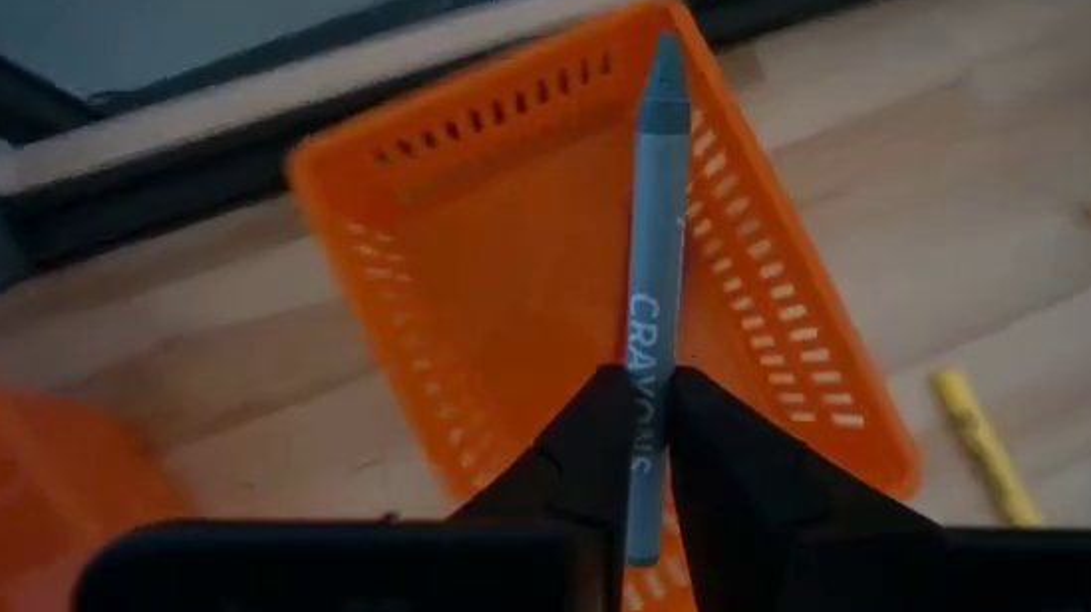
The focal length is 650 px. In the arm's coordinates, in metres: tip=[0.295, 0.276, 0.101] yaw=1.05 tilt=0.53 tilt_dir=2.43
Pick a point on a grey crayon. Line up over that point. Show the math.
Grey crayon: at (652, 269)
Where the gripper would land: (598, 403)
Offset right in the picture ≈ -0.004 m
Offset up in the picture ≈ 0.019 m
Picture right, in the arm's axes = (cos(yaw), sin(yaw)) = (cos(1.05), sin(1.05)) = (0.498, 0.867)
Picture up, in the arm's axes = (-sin(yaw), cos(yaw)) = (-0.867, 0.498)
Move = offset right · picture right + offset up · picture up = -0.004 · (0.498, 0.867) + 0.019 · (-0.867, 0.498) = (-0.018, 0.006) m
Target = tip + move = (0.295, 0.276) + (-0.018, 0.006) = (0.277, 0.282) m
Distance to move = √((-0.018)² + 0.006²) = 0.019 m
Lined up before moving (within 0.02 m)? 0.019 < 0.02, so yes
